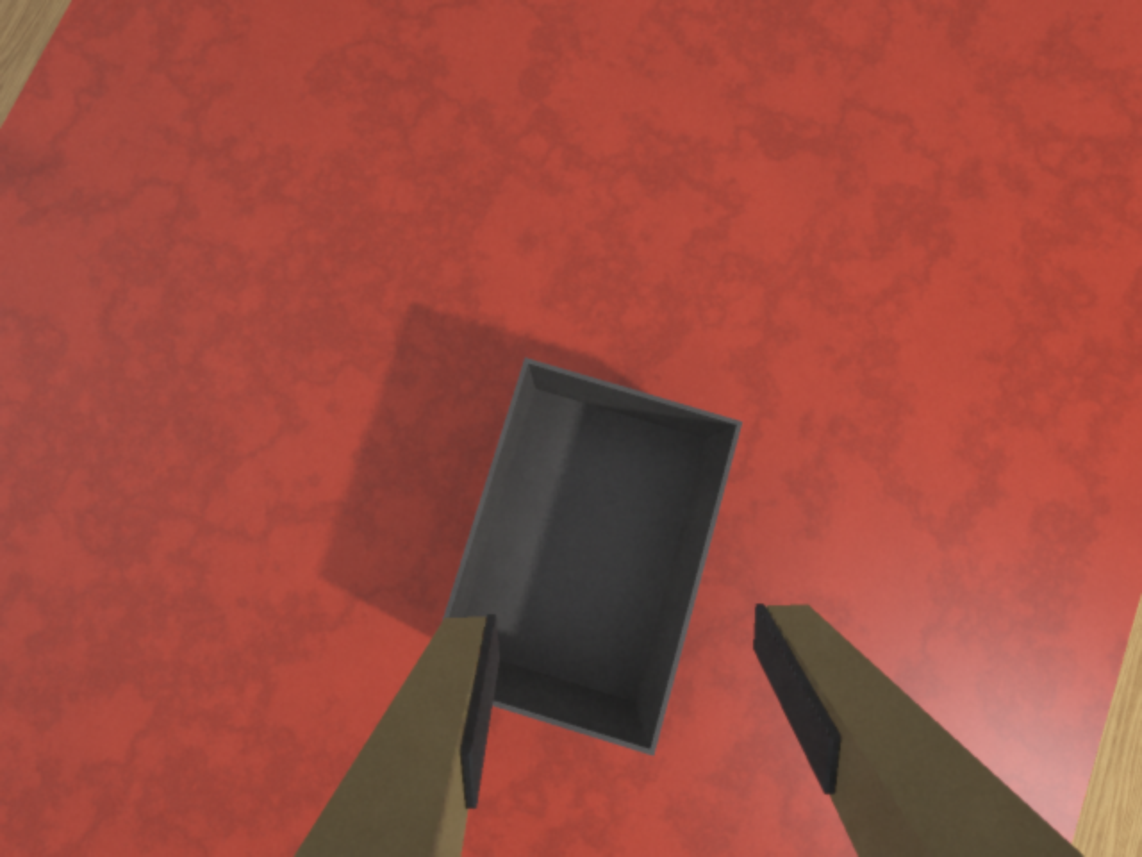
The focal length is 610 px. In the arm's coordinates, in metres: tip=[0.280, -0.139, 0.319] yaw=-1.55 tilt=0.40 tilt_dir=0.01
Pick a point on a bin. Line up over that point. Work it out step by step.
Bin: at (593, 549)
Spot straight below the gripper: (582, 534)
Error right in the image ≈ 0.008 m
Error up in the image ≈ -0.010 m
Image right, in the arm's axes = (cos(yaw), sin(yaw)) = (cos(-1.55), sin(-1.55)) = (0.021, -1.000)
Image up, in the arm's axes = (-sin(yaw), cos(yaw)) = (1.000, 0.021)
Move = error right × image right + error up × image up = 0.008 × (0.021, -1.000) + (-0.010) × (1.000, 0.021) = (-0.010, -0.008) m
Goal = tip + move = (0.280, -0.139) + (-0.010, -0.008) = (0.270, -0.147) m
Distance to move = √((-0.010)² + (-0.008)²) = 0.013 m
Already lined up (within 0.02 m)? 0.013 < 0.02, so yes
